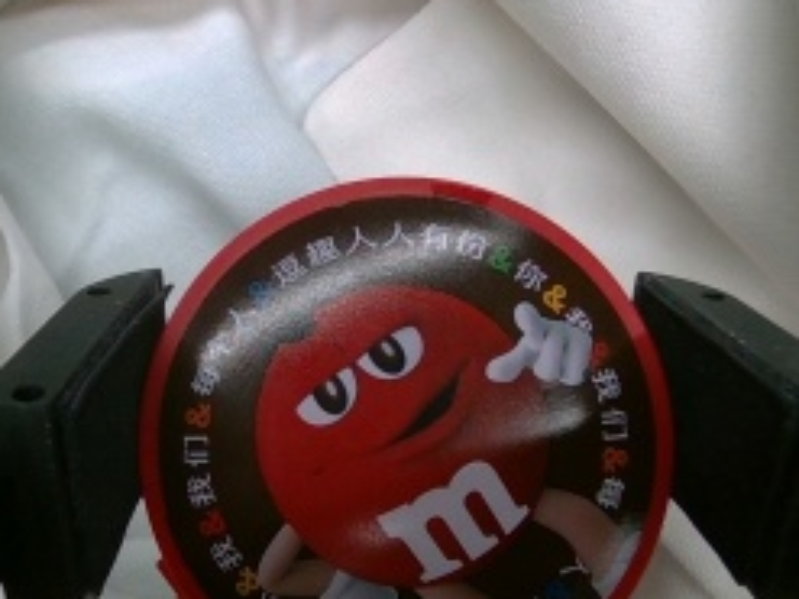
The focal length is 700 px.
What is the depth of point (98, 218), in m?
0.175
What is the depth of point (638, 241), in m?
0.161
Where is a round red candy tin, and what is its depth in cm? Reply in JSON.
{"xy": [405, 422], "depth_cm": 7.1}
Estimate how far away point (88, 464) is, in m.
0.072
